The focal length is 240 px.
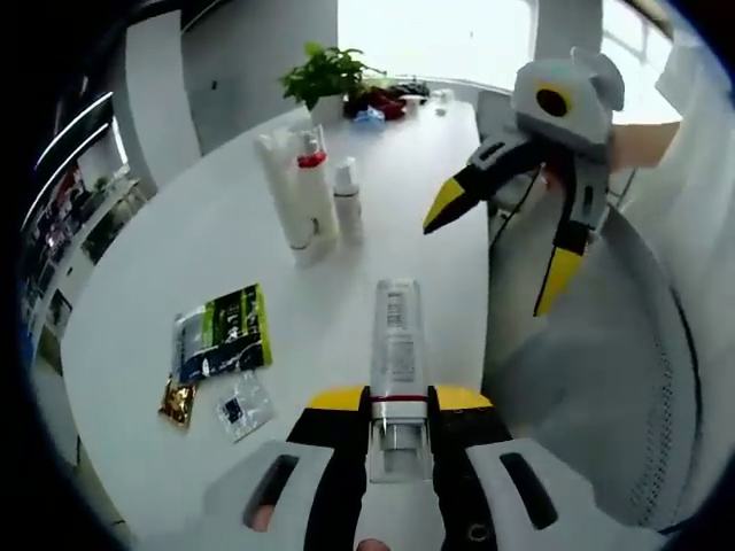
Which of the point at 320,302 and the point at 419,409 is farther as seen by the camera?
the point at 320,302

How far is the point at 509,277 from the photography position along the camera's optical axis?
0.290 meters

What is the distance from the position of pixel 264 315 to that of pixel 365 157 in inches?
17.73

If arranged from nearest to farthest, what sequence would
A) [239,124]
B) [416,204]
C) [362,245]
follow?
[362,245]
[416,204]
[239,124]

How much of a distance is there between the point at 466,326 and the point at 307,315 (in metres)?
0.179

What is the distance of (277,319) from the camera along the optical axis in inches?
10.17

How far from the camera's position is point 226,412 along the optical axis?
7.20 inches

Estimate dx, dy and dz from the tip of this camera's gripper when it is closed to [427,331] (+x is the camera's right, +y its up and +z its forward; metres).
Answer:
(0.041, 0.000, 0.128)

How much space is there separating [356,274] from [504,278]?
0.629 feet

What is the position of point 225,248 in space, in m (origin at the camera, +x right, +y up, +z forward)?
(-0.280, 0.058, 0.337)

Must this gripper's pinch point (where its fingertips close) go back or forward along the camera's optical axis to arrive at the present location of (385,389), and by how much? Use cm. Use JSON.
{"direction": "back", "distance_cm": 1.8}

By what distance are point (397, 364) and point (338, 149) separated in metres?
0.638

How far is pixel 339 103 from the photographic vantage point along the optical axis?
2.515 feet

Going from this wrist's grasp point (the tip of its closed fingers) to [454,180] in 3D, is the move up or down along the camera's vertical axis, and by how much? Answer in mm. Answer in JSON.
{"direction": "up", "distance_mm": 130}

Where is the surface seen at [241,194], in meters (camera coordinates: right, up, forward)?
(-0.344, 0.203, 0.454)

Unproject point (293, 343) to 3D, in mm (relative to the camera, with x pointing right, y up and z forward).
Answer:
(-105, -65, 240)

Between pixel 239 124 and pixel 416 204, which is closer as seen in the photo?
pixel 416 204

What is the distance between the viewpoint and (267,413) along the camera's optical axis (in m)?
0.190

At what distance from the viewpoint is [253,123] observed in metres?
1.999

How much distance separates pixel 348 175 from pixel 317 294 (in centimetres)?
14.5

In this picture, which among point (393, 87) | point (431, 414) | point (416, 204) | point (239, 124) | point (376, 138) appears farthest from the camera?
point (239, 124)

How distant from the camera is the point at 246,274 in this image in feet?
0.984

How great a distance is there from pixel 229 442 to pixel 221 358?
98 millimetres

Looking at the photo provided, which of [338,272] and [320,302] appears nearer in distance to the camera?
[320,302]

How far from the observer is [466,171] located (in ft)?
0.560

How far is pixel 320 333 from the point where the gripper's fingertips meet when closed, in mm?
145

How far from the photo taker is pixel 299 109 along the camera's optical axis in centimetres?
117.6
